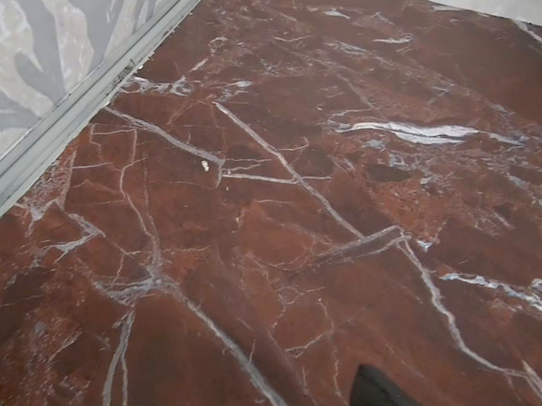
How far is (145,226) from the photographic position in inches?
9.44

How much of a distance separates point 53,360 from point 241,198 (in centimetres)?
14.3

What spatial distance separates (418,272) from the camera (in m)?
0.262

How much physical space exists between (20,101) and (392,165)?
0.301 meters

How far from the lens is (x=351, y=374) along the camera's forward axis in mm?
220

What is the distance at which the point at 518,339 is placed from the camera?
0.252 m

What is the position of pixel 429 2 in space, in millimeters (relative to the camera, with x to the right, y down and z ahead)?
(149, -188, 440)

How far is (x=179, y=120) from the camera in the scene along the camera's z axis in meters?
0.296

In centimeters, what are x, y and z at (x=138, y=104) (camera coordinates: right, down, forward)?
(-10.4, -7.4, 29.8)

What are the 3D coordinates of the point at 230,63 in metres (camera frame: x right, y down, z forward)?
(-0.035, -0.114, 0.343)

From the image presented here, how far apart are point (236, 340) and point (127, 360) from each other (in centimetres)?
5.7

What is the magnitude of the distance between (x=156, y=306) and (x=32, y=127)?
0.225 metres

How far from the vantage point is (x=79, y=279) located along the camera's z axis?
21.1 centimetres

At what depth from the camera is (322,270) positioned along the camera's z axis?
249mm

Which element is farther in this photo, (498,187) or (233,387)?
(498,187)

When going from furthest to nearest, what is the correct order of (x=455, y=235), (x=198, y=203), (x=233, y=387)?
(x=455, y=235), (x=198, y=203), (x=233, y=387)

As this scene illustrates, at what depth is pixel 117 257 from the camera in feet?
0.737

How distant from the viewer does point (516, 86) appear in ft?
1.242

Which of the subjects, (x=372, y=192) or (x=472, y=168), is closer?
(x=372, y=192)

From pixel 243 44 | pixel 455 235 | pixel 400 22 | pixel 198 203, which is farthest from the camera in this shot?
pixel 400 22

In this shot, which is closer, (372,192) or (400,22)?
(372,192)

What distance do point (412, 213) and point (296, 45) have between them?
0.174 m

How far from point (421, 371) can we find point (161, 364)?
0.416ft
